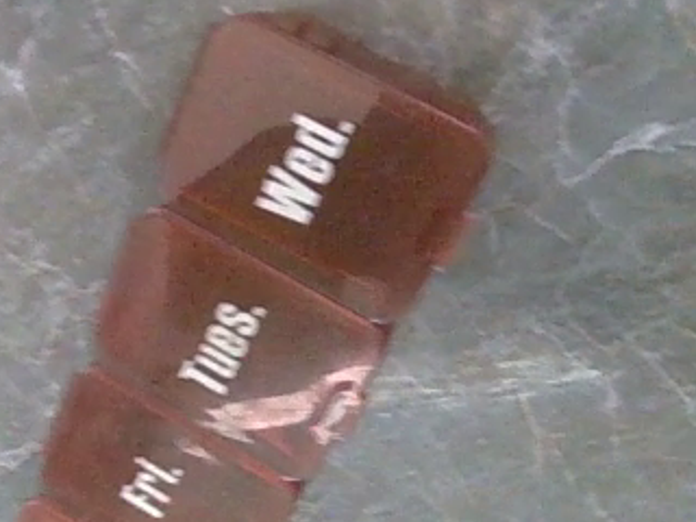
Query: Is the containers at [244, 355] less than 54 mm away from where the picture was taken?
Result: no
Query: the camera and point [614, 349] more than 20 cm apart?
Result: no
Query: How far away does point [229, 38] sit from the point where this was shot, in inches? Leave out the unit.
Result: 4.4
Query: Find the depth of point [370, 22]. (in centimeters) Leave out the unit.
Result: 12.2
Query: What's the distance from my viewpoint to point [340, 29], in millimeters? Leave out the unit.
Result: 123
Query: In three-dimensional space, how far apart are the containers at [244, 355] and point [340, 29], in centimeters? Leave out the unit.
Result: 4.9
